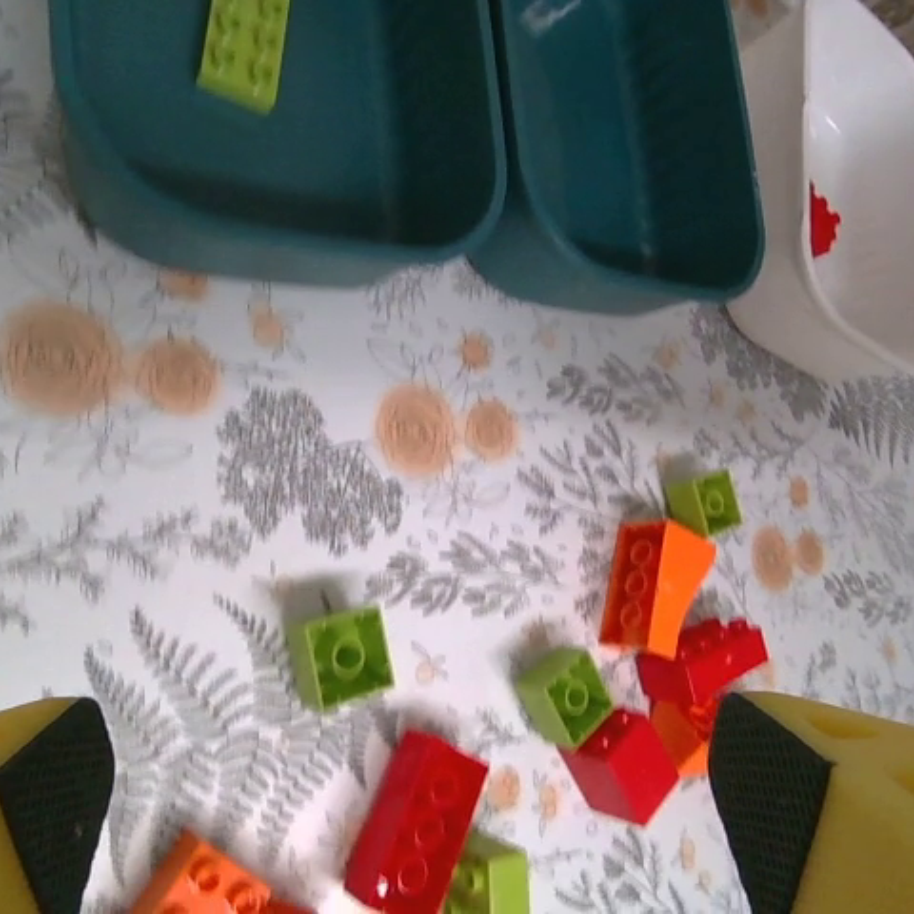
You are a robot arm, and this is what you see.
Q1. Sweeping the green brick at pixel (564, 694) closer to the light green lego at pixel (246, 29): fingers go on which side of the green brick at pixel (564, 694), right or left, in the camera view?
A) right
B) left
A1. A)

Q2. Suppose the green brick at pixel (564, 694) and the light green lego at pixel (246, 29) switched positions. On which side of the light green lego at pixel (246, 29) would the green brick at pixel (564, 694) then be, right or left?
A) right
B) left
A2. B)

